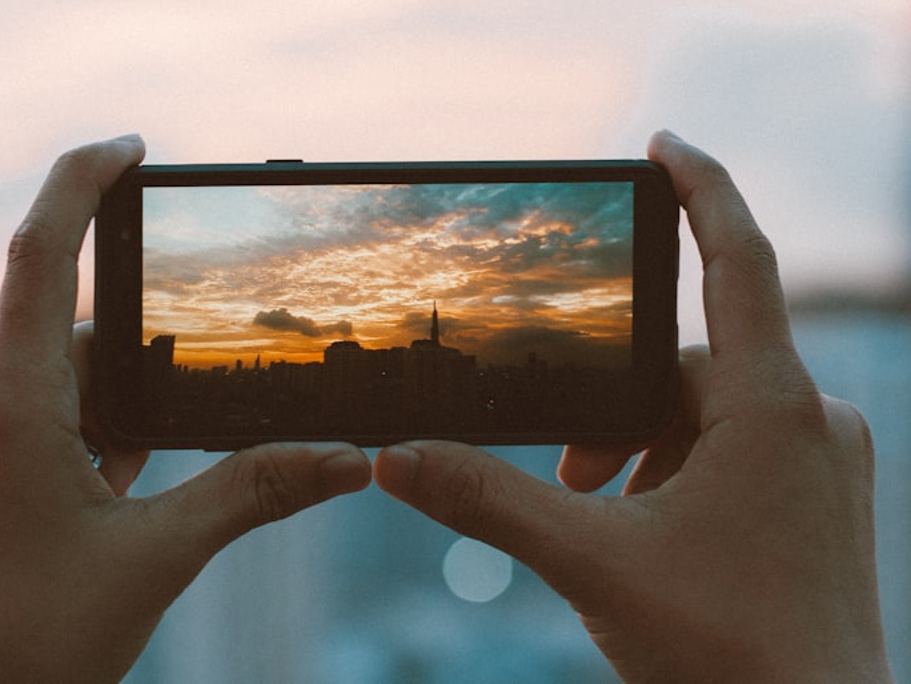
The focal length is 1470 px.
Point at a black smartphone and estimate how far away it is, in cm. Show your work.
Pixel: (385, 304)
Endpoints: (97, 308), (673, 296)
Apparent size = √((673 - 97)² + (308 - 296)²) = 576 px
Physical size ≈ 15.0 cm
Distance = focal length · physical size / apparent size = 1470 · 15.0 / 576 = 38.3 cm
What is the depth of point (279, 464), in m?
0.366
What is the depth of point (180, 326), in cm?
38.3
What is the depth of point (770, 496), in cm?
36.3
